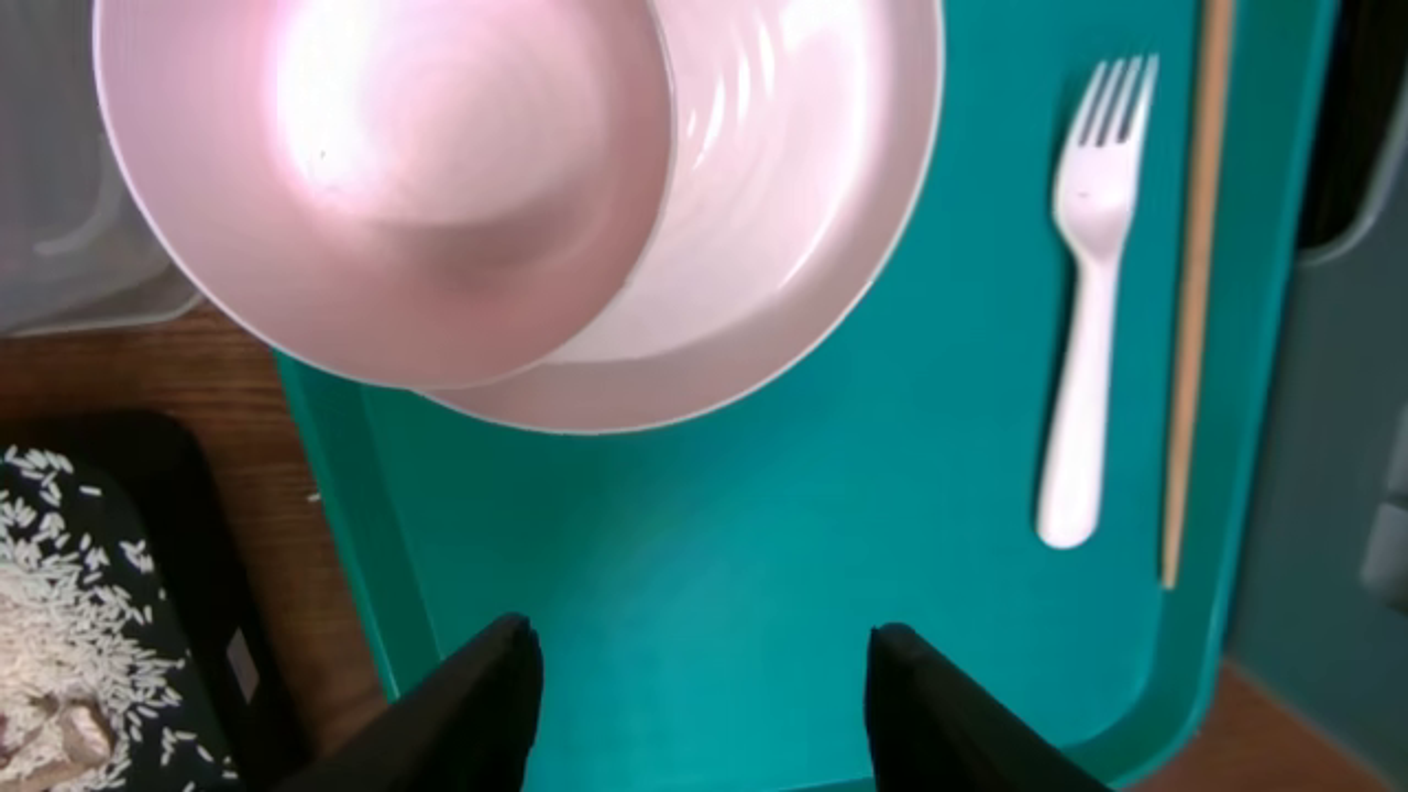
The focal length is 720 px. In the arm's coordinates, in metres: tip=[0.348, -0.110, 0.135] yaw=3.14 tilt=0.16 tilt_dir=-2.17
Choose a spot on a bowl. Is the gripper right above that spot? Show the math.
Bowl: at (388, 188)
Where the gripper would land: (664, 375)
Gap right in the image ≈ -0.075 m
Gap up in the image ≈ 0.054 m
Image right, in the arm's axes = (cos(yaw), sin(yaw)) = (cos(3.14), sin(3.14)) = (-1.000, 0.002)
Image up, in the arm's axes = (-sin(yaw), cos(yaw)) = (-0.002, -1.000)
Move = gap right * image right + gap up * image up = -0.075 * (-1.000, 0.002) + 0.054 * (-0.002, -1.000) = (0.075, -0.054) m
New position = tip + move = (0.348, -0.110) + (0.075, -0.054) = (0.423, -0.164) m
Length of the move = sqrt(0.075^2 + (-0.054)^2) = 0.092 m
Lined up (within 0.02 m)? 0.092 >= 0.02, so no
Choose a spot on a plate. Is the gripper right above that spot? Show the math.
Plate: at (749, 243)
Where the gripper would land: (664, 375)
Gap right in the image ≈ 0.025 m
Gap up in the image ≈ 0.038 m
Image right, in the arm's axes = (cos(yaw), sin(yaw)) = (cos(3.14), sin(3.14)) = (-1.000, 0.002)
Image up, in the arm's axes = (-sin(yaw), cos(yaw)) = (-0.002, -1.000)
Move = gap right * image right + gap up * image up = 0.025 * (-1.000, 0.002) + 0.038 * (-0.002, -1.000) = (-0.025, -0.038) m
New position = tip + move = (0.348, -0.110) + (-0.025, -0.038) = (0.323, -0.148) m
Length of the move = sqrt((-0.025)^2 + (-0.038)^2) = 0.045 m
Lined up (within 0.02 m)? 0.045 >= 0.02, so no
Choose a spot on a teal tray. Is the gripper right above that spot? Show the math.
Teal tray: at (727, 529)
Where the gripper would land: (664, 375)
Gap right in the image ≈ 0.021 m
Gap up in the image ≈ -0.060 m
Image right, in the arm's axes = (cos(yaw), sin(yaw)) = (cos(3.14), sin(3.14)) = (-1.000, 0.002)
Image up, in the arm's axes = (-sin(yaw), cos(yaw)) = (-0.002, -1.000)
Move = gap right * image right + gap up * image up = 0.021 * (-1.000, 0.002) + (-0.060) * (-0.002, -1.000) = (-0.021, 0.060) m
New position = tip + move = (0.348, -0.110) + (-0.021, 0.060) = (0.327, -0.050) m
Length of the move = sqrt((-0.021)^2 + 0.060^2) = 0.064 m
Lined up (within 0.02 m)? 0.064 >= 0.02, so no
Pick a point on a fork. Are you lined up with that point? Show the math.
Fork: at (1083, 331)
Where the gripper would land: (664, 375)
Gap right in the image ≈ 0.131 m
Gap up in the image ≈ 0.012 m
Image right, in the arm's axes = (cos(yaw), sin(yaw)) = (cos(3.14), sin(3.14)) = (-1.000, 0.002)
Image up, in the arm's axes = (-sin(yaw), cos(yaw)) = (-0.002, -1.000)
Move = gap right * image right + gap up * image up = 0.131 * (-1.000, 0.002) + 0.012 * (-0.002, -1.000) = (-0.131, -0.012) m
New position = tip + move = (0.348, -0.110) + (-0.131, -0.012) = (0.217, -0.122) m
Length of the move = sqrt((-0.131)^2 + (-0.012)^2) = 0.132 m
Lined up (within 0.02 m)? 0.132 >= 0.02, so no
